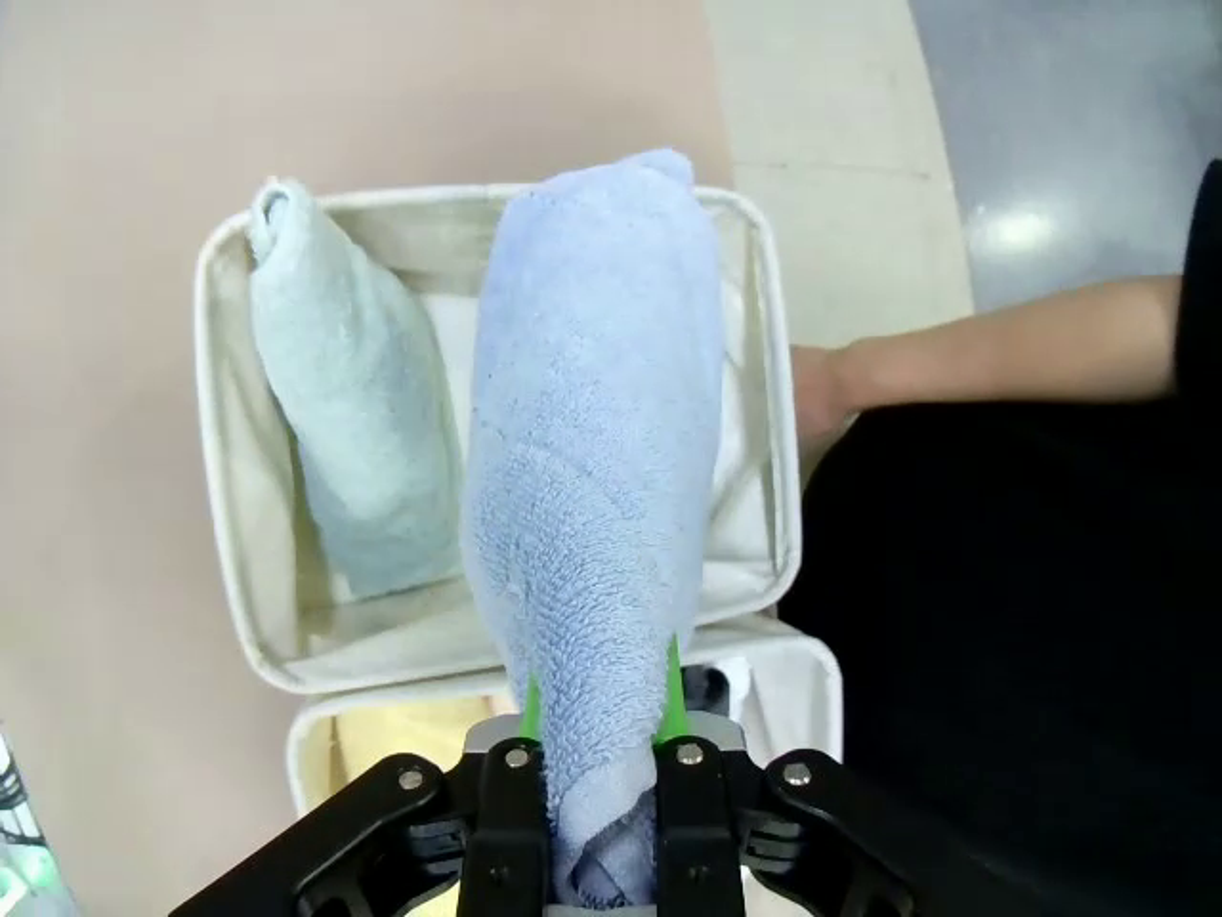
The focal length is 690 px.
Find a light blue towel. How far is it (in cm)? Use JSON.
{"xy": [594, 480], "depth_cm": 14.7}
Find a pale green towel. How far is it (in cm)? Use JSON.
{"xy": [354, 409], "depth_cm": 28.4}
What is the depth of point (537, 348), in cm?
16.0
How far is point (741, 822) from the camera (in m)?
0.10
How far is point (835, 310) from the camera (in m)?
1.46
